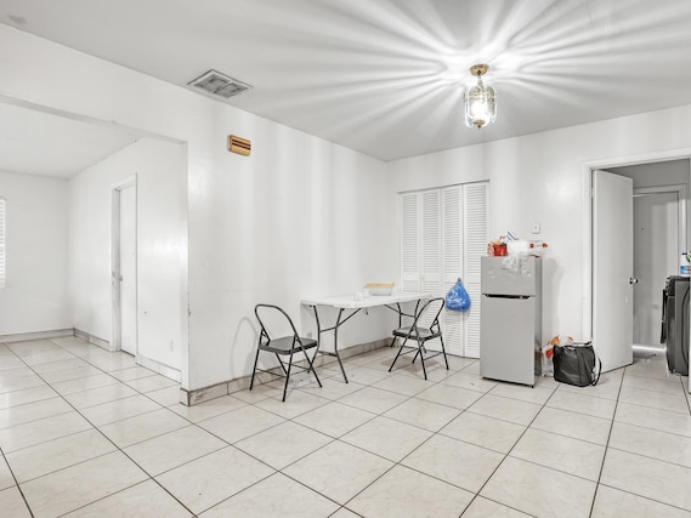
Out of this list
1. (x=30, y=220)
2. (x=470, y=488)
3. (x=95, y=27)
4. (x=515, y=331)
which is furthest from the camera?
(x=30, y=220)

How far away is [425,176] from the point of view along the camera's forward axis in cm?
501

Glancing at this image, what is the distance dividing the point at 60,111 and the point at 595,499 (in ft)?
12.8

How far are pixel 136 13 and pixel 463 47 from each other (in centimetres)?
198

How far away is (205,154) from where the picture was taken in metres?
3.38

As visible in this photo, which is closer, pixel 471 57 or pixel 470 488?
pixel 470 488

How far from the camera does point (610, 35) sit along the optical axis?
7.48ft

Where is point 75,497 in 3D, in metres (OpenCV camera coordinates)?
(-1.39, 1.23, 2.03)

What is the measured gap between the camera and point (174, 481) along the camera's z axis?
2154 millimetres

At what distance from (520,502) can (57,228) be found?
7573 millimetres

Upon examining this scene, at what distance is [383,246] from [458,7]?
3.47 m

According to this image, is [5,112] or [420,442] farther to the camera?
[5,112]

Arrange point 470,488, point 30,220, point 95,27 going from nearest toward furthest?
point 470,488, point 95,27, point 30,220

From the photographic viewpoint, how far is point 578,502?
6.08 ft

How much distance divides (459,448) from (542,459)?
0.49 m

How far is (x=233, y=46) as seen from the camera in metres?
2.52

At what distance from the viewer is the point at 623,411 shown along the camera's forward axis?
292cm

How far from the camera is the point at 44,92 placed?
8.15 ft

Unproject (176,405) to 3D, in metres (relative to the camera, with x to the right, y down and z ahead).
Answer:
(-1.42, 1.24, 3.27)

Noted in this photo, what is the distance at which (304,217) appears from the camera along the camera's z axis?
14.0 ft

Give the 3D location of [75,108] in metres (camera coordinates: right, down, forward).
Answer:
(-1.80, -1.01, 2.62)

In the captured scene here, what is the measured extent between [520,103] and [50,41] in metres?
3.53

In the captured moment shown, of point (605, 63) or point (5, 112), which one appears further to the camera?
point (5, 112)
